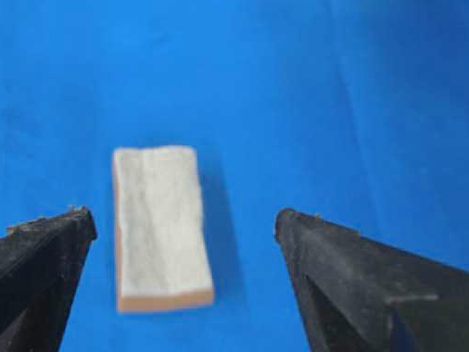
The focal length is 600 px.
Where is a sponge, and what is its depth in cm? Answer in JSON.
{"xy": [161, 228], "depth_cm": 38.4}
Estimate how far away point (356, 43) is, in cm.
51.8
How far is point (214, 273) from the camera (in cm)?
40.0
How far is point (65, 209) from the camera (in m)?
0.414
